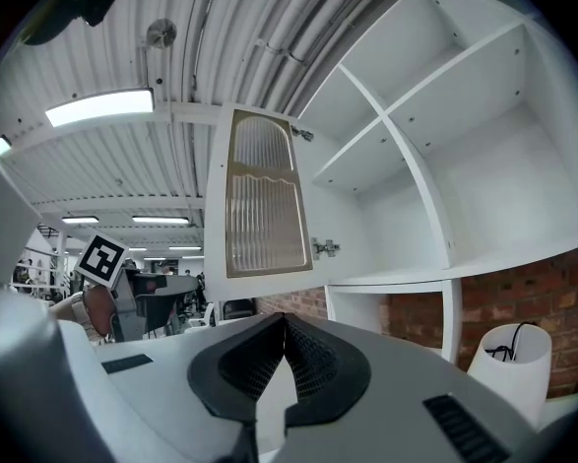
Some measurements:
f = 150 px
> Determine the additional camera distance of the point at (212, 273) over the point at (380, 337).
21.4 cm
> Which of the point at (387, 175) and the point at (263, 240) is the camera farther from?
The point at (387, 175)
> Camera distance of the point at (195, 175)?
214.2 cm
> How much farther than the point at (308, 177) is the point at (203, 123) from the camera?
63.9 cm
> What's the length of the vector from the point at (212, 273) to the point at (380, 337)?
29.6 cm
